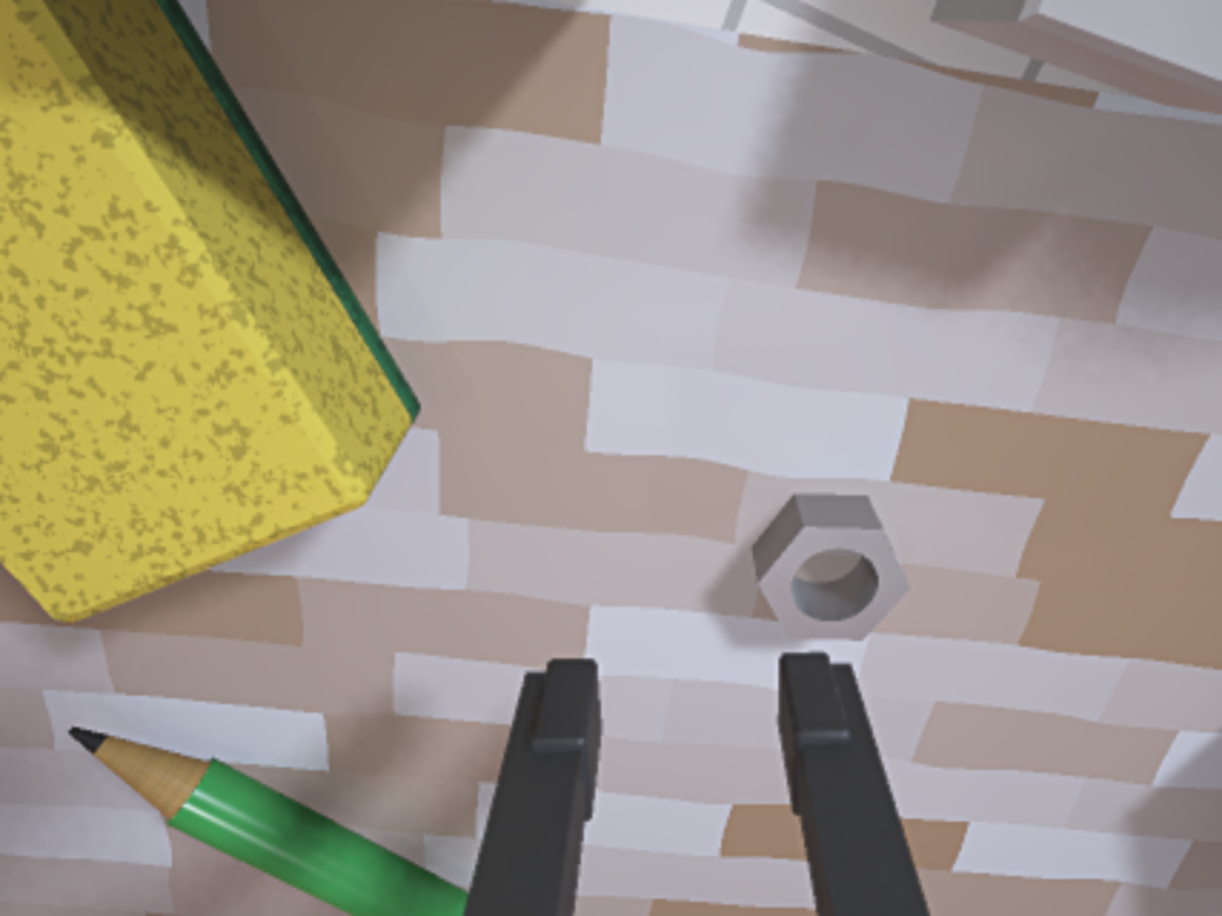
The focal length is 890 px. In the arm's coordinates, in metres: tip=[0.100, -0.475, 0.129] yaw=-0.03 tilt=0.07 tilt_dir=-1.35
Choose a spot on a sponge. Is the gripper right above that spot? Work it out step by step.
Sponge: at (52, 247)
Spot straight below the gripper: (679, 510)
Offset right in the picture ≈ -0.079 m
Offset up in the picture ≈ 0.063 m
Picture right, in the arm's axes = (cos(yaw), sin(yaw)) = (cos(-0.03), sin(-0.03)) = (1.000, -0.030)
Picture up, in the arm's axes = (-sin(yaw), cos(yaw)) = (0.030, 1.000)
Move = offset right · picture right + offset up · picture up = -0.079 · (1.000, -0.030) + 0.063 · (0.030, 1.000) = (-0.077, 0.065) m
Goal = tip + move = (0.100, -0.475) + (-0.077, 0.065) = (0.023, -0.410) m
Length of the move = √((-0.077)² + 0.065²) = 0.101 m
Lined up (within 0.02 m)? 0.101 ≥ 0.02, so no
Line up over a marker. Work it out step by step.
Marker: at (287, 843)
Spot straight below the gripper: (679, 510)
Offset right in the picture ≈ -0.090 m
Offset up in the picture ≈ -0.074 m
Picture right, in the arm's axes = (cos(yaw), sin(yaw)) = (cos(-0.03), sin(-0.03)) = (1.000, -0.030)
Picture up, in the arm's axes = (-sin(yaw), cos(yaw)) = (0.030, 1.000)
Move = offset right · picture right + offset up · picture up = -0.090 · (1.000, -0.030) + (-0.074) · (0.030, 1.000) = (-0.092, -0.071) m
Goal = tip + move = (0.100, -0.475) + (-0.092, -0.071) = (0.008, -0.546) m
Length of the move = √((-0.092)² + (-0.071)²) = 0.116 m
Lined up before the move (within 0.02 m)? 0.116 ≥ 0.02, so no
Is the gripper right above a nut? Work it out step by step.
Nut: at (839, 596)
Spot straight below the gripper: (679, 510)
Offset right in the picture ≈ 0.033 m
Offset up in the picture ≈ -0.018 m
Picture right, in the arm's axes = (cos(yaw), sin(yaw)) = (cos(-0.03), sin(-0.03)) = (1.000, -0.030)
Picture up, in the arm's axes = (-sin(yaw), cos(yaw)) = (0.030, 1.000)
Move = offset right · picture right + offset up · picture up = 0.033 · (1.000, -0.030) + (-0.018) · (0.030, 1.000) = (0.032, -0.019) m
Goal = tip + move = (0.100, -0.475) + (0.032, -0.019) = (0.132, -0.494) m
Length of the move = √(0.032² + (-0.019)²) = 0.037 m
Lined up (within 0.02 m)? 0.037 ≥ 0.02, so no
